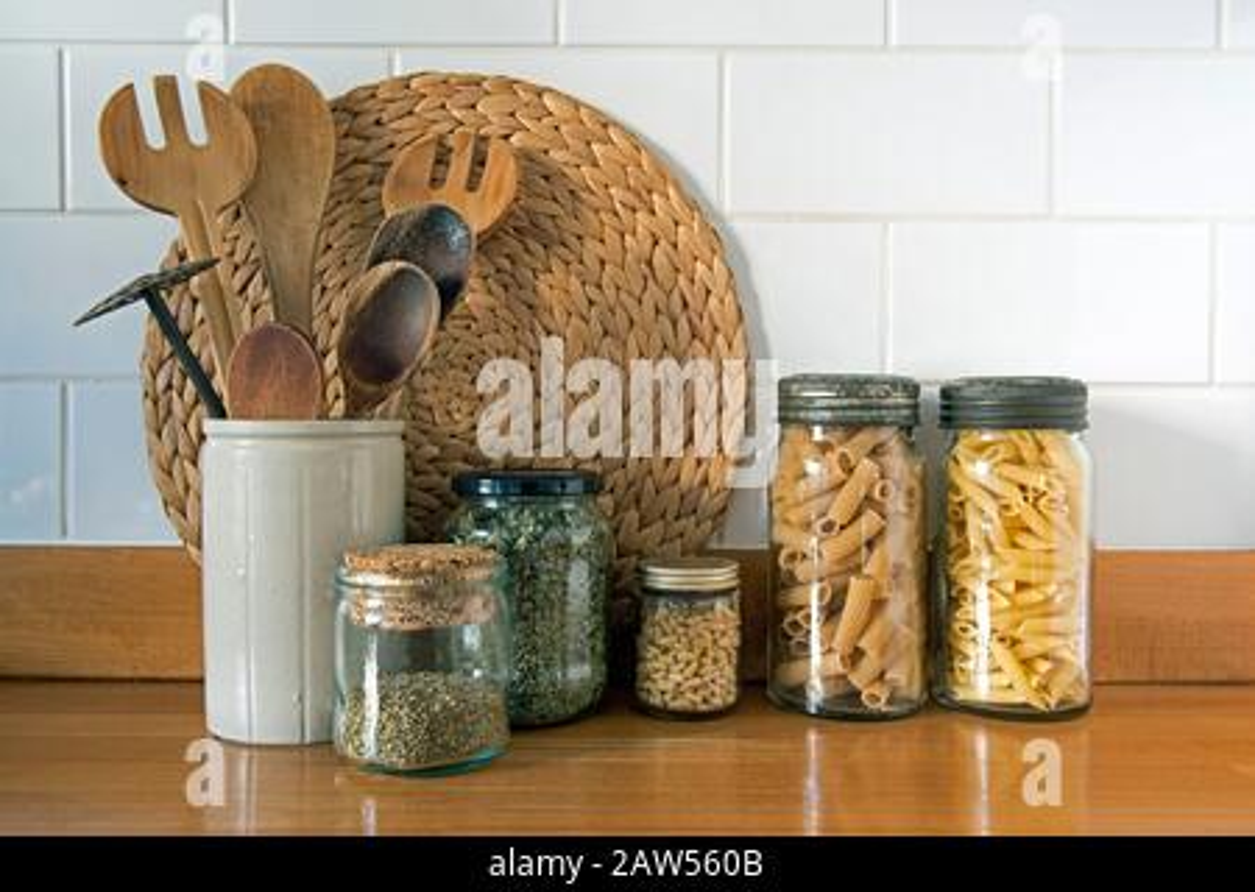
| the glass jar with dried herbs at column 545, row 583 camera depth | 0.863 m |
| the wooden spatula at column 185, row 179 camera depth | 0.914 m |
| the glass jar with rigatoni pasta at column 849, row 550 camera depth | 0.884 m |
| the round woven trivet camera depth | 0.964 m |
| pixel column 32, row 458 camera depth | 0.981 m |
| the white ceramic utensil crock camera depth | 0.834 m |
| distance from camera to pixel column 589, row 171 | 0.969 m |
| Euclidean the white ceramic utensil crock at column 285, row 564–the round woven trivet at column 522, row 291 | 0.237 m |
